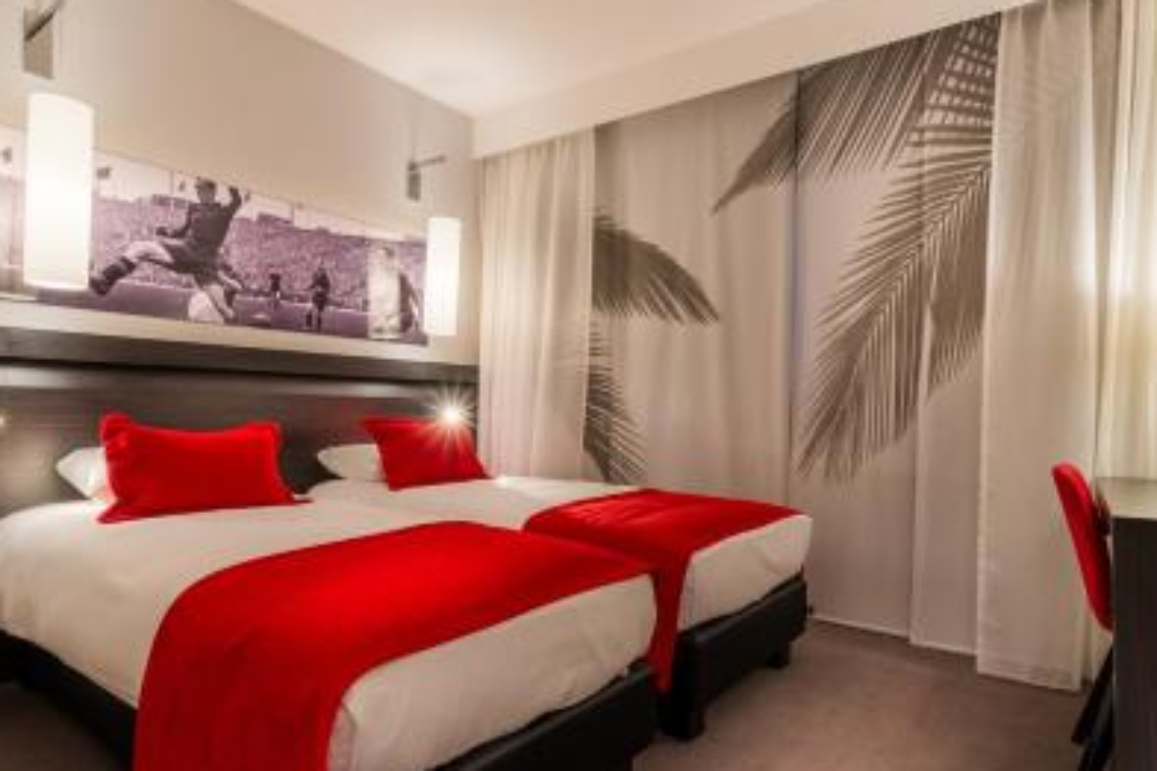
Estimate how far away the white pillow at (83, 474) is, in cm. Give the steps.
Opposite edges: (55, 471), (107, 471)
True size ≈ 17.9 cm
Apparent size = 107 - 55 = 52 px
Focal length ≈ 700 px
Distance from the camera = focal length * true size / apparent size = 700 * 17.9 / 52 = 241.0 cm
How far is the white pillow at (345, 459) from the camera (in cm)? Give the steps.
Opposite edges: (316, 458), (380, 456)
True size ≈ 29.9 cm
Apparent size = sqrt((380 - 316)^2 + (458 - 456)^2) = 64 px
Distance from the camera = focal length * true size / apparent size = 700 * 29.9 / 64 = 327.0 cm
